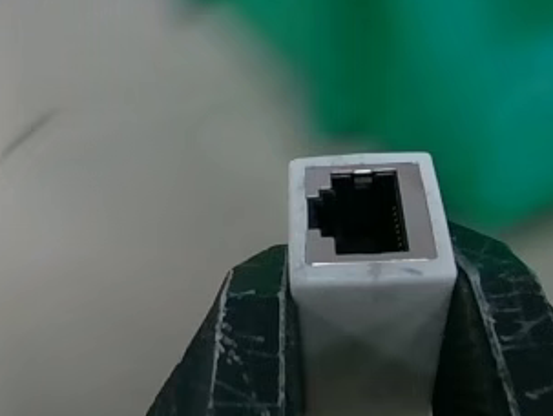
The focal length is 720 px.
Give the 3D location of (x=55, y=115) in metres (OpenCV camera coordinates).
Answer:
(-0.060, -0.025, 0.199)

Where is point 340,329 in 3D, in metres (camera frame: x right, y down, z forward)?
(0.007, 0.013, 0.078)

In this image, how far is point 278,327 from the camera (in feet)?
0.23

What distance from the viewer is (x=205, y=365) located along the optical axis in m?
0.07

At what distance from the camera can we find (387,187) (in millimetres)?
88

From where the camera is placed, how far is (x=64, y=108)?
20.1 centimetres

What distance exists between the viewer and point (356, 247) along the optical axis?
9.1 cm

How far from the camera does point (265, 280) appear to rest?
0.08 metres

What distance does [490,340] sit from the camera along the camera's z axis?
0.07 m

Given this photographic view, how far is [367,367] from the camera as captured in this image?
8.2cm

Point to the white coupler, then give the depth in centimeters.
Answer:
[365,260], 7.7 centimeters
